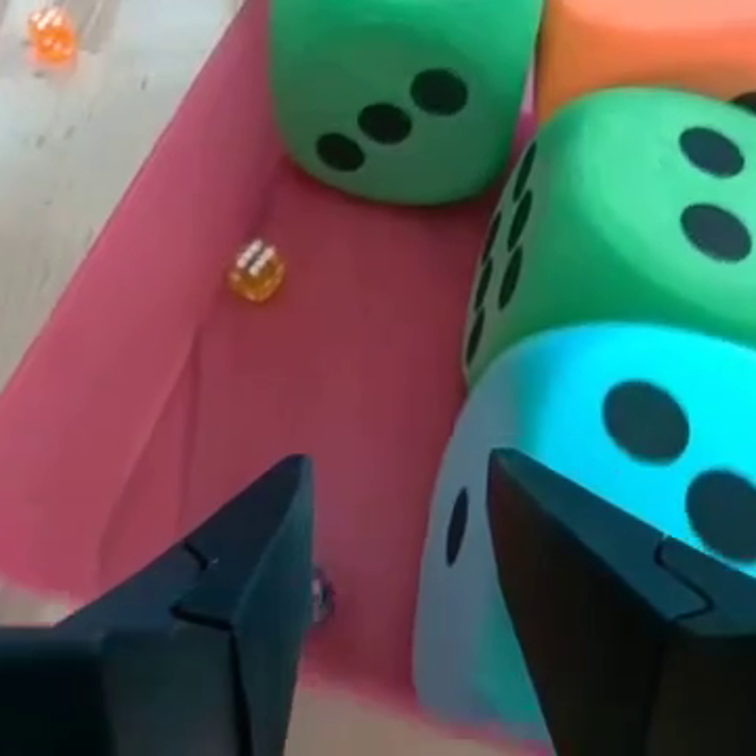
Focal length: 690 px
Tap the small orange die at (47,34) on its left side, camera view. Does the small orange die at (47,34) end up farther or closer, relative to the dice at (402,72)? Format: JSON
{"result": "closer"}
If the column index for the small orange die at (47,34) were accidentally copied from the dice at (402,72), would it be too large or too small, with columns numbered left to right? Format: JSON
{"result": "too large"}
